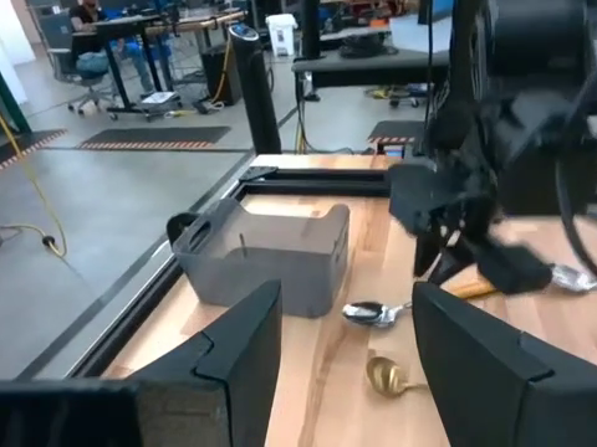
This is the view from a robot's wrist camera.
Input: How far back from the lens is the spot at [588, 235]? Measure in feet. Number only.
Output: 1.7
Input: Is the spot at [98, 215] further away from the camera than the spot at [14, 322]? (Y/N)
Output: Y
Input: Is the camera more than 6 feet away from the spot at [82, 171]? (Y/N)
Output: Y
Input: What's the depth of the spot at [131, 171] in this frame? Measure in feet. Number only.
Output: 10.6
